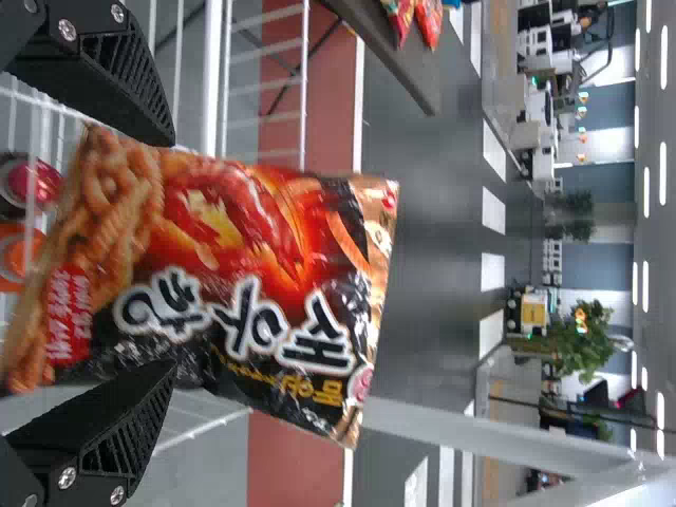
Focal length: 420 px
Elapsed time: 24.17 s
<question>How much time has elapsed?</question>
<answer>24.17 s</answer>
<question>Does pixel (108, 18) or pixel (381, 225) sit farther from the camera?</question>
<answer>pixel (381, 225)</answer>
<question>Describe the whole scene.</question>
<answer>A black two-fingered gripper is at a colorful snack bag with Korean writing and a picture of shrimp, next to a white wire rack. The view is turned on its side, showing a large indoor room with a grey floor marked with white stripes and a red strip. Plants, equipment and rows of ceiling lights can be seen in the background.</answer>
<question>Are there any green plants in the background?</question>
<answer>Yes, there are.</answer>
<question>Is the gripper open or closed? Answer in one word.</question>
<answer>Open</answer>
